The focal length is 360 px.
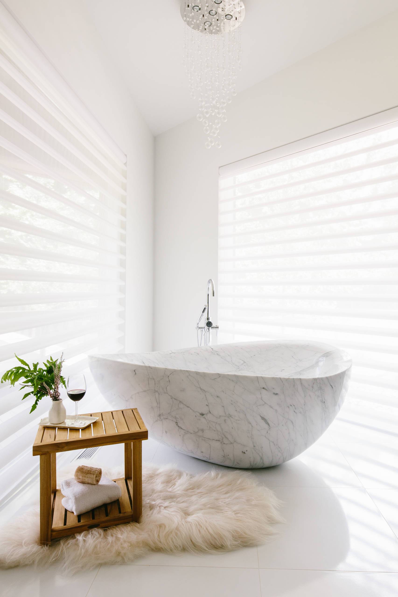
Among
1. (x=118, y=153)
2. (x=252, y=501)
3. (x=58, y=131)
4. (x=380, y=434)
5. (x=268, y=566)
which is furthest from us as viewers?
(x=118, y=153)

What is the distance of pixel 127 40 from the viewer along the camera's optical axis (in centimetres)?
263

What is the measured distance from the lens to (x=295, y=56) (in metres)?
2.83

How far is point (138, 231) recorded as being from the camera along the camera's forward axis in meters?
3.48

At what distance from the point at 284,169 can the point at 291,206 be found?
1.08 feet

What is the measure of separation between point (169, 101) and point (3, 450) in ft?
10.2

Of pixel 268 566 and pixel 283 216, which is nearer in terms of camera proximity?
pixel 268 566

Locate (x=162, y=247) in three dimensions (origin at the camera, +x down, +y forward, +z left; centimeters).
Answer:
(-54, 384, 39)

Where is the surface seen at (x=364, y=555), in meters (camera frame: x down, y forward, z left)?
(0.97, 1.36, -0.62)

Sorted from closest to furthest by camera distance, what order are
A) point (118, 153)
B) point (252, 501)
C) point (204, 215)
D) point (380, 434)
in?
point (252, 501)
point (380, 434)
point (118, 153)
point (204, 215)

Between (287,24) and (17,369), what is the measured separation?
2762 mm

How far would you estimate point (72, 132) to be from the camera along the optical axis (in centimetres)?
229

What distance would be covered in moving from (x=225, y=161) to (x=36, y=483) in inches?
115

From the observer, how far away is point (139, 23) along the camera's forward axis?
8.09 feet

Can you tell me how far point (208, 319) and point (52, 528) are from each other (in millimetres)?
1932

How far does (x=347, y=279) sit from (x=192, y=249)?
1.54 meters

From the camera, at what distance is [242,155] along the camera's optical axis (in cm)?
327

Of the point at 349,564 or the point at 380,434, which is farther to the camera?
the point at 380,434

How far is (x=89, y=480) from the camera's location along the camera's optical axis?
1.58 m

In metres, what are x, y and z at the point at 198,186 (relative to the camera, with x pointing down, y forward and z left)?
(-1.11, 3.60, 0.01)

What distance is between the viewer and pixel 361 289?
265 cm

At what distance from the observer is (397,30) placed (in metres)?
2.36
